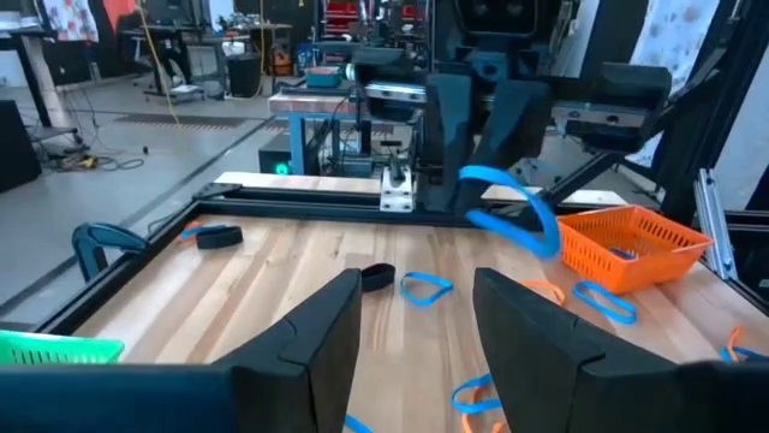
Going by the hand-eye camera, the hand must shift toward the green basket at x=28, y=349 down.
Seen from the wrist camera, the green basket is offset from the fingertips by twenty-eight centimetres left.
